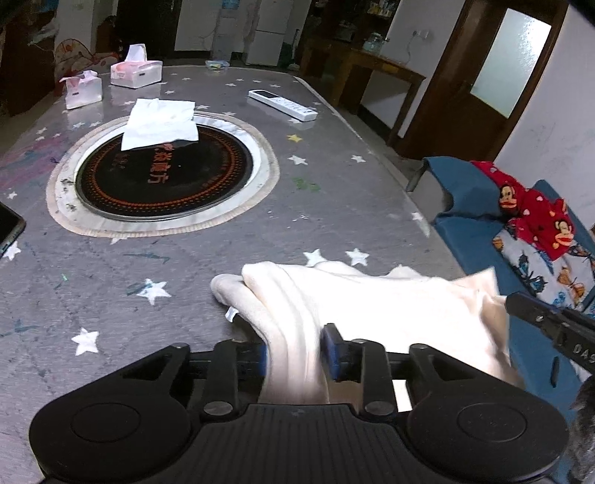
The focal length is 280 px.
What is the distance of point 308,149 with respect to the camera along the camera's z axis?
0.395m

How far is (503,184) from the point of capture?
987mm

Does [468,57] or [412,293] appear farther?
[468,57]

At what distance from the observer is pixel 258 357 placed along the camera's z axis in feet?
0.335

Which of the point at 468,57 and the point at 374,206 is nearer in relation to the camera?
the point at 374,206

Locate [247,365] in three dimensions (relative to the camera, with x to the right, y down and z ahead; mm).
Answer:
(-20, 39, 98)

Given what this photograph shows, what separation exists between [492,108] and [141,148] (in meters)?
2.251

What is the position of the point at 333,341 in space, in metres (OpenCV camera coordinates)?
(0.015, 0.035, 0.119)

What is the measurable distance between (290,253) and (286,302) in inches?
3.61

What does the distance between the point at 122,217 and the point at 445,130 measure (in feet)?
7.934

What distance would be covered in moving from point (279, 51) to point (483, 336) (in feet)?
14.840

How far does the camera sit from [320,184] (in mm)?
339

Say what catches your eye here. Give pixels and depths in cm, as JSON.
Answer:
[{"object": "white tissue", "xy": [160, 123], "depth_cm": 35.0}, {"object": "cream folded garment", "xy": [372, 305], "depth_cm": 19.7}, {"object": "white remote", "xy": [282, 104], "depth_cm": 47.3}, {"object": "round black hotplate", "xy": [163, 178], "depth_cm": 28.0}, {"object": "grey star-patterned table", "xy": [185, 268], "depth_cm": 21.1}]

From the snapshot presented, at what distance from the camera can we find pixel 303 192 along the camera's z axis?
317mm

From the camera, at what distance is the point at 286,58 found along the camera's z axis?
345.2 centimetres

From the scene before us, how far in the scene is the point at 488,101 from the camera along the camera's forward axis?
1.491m

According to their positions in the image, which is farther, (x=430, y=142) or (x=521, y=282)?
(x=430, y=142)

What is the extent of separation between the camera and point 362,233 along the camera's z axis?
11.66 inches
